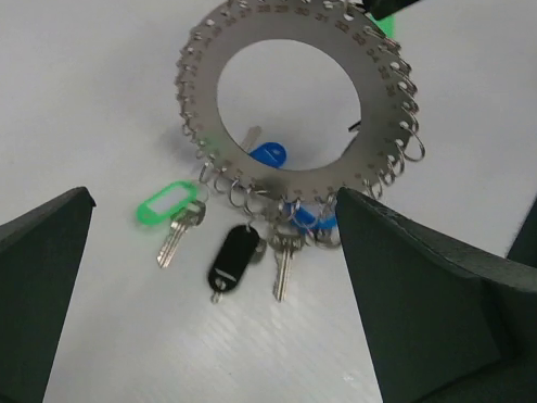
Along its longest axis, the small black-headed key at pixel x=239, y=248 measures 4.8 cm.
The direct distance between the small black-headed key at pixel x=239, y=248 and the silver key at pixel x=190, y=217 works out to 3.9 cm.
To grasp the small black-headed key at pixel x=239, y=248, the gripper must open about 1.9 cm.
